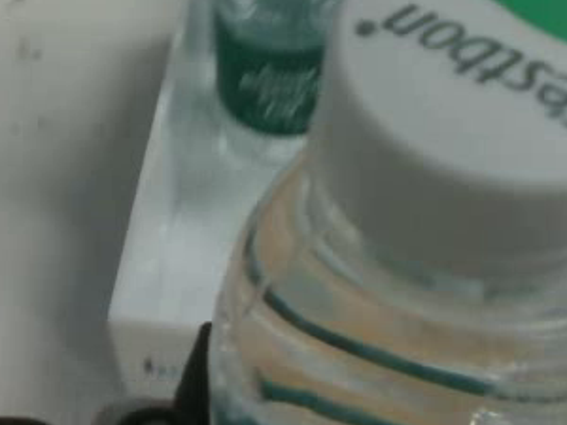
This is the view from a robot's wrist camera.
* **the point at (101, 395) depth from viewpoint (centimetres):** 47
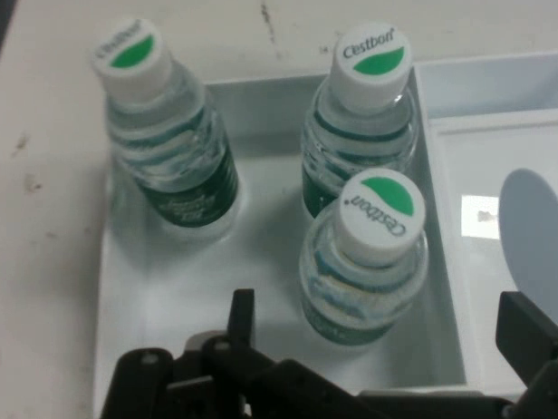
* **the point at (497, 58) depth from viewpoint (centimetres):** 36
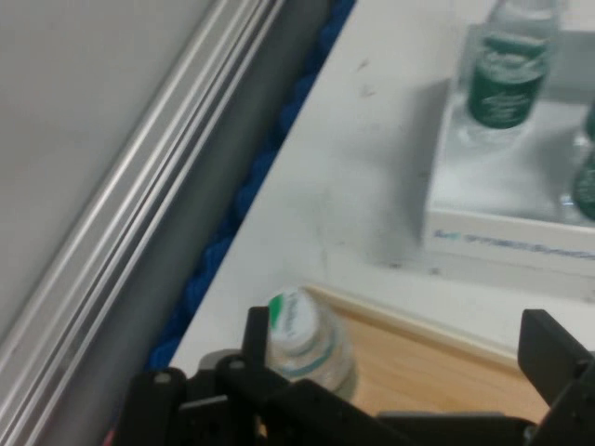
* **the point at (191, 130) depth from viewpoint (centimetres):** 68
